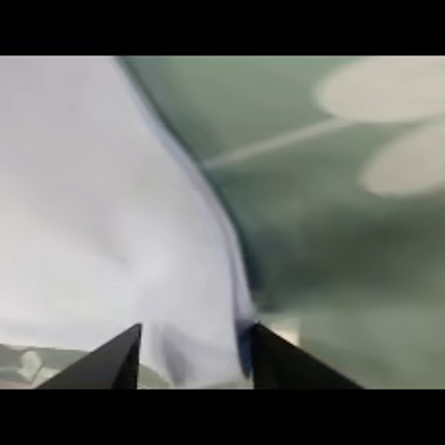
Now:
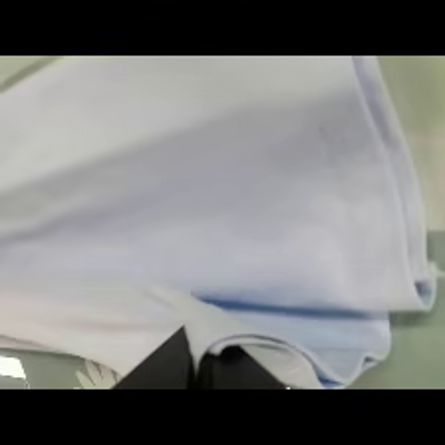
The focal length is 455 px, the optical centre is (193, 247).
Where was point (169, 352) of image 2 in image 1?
on the gripper
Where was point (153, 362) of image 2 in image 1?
on the gripper
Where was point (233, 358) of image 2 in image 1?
on the gripper
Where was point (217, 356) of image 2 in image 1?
on the gripper
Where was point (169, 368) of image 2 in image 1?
on the gripper
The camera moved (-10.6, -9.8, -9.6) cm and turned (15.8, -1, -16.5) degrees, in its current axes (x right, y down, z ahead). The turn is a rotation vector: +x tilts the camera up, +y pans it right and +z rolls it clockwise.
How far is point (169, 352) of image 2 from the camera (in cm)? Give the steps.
Same point in image 1: it moves with the camera, so can't triangulate
Depth ≈ 15.8 cm
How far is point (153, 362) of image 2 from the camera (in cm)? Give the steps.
Same point in image 1: it moves with the camera, so can't triangulate
Depth ≈ 14.9 cm
